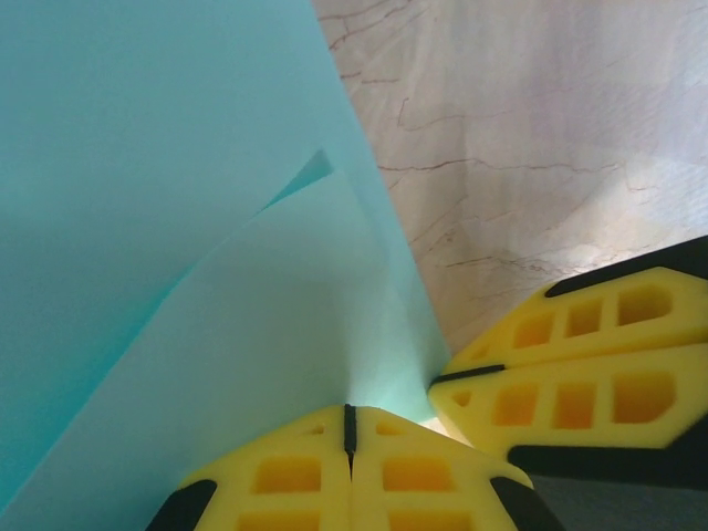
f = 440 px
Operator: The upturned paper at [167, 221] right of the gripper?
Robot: No
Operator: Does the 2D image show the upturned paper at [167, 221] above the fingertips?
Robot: Yes
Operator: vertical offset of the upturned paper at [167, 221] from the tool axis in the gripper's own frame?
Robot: Up 52 mm
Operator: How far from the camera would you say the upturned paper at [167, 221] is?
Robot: ~58 mm
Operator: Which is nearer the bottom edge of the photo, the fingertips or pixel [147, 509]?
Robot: Pixel [147, 509]
